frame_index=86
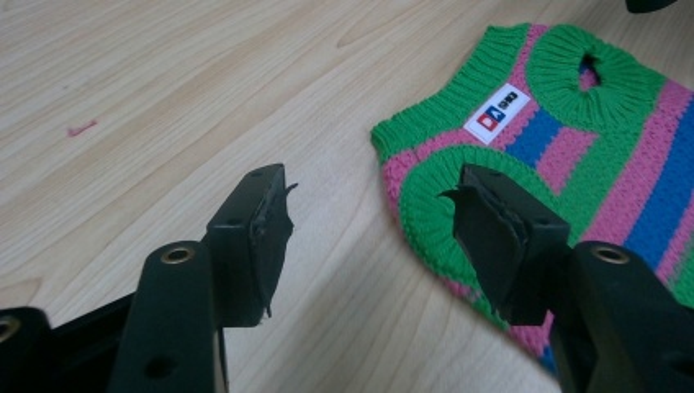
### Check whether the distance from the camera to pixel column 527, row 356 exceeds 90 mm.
Yes.

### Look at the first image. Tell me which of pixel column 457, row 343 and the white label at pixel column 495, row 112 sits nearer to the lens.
Pixel column 457, row 343.

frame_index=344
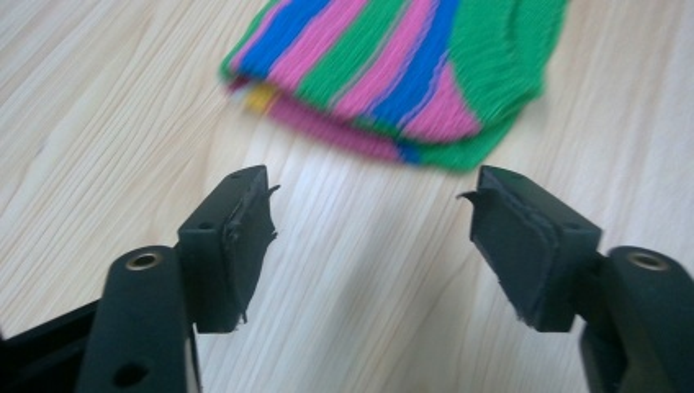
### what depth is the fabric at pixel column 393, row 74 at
153 mm.

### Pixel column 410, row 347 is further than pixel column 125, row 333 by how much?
66 mm.

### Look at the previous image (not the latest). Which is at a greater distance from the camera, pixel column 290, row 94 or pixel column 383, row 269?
Pixel column 290, row 94.

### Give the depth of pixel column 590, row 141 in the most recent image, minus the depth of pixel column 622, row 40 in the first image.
-74 mm.

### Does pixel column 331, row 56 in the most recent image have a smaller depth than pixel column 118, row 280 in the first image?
No.

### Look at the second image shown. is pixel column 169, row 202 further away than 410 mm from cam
No.

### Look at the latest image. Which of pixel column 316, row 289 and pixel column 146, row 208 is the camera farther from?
Pixel column 146, row 208.

